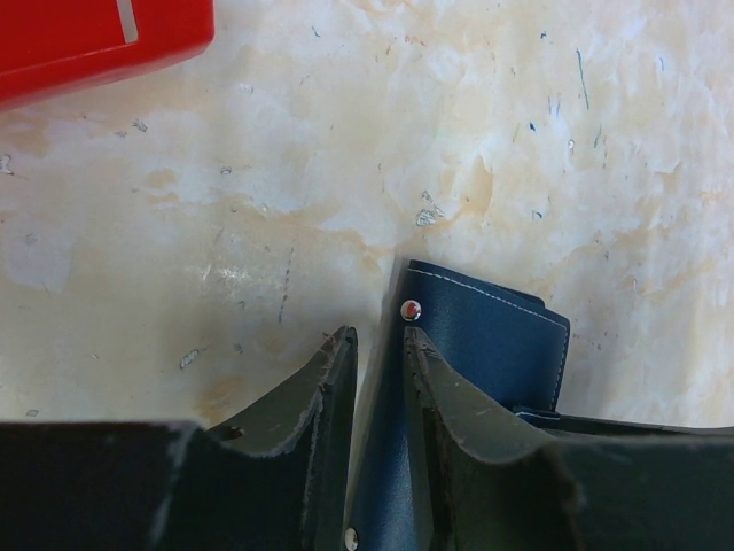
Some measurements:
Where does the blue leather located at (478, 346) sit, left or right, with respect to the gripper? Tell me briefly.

With the gripper as reference, the blue leather located at (478, 346) sits to the right.

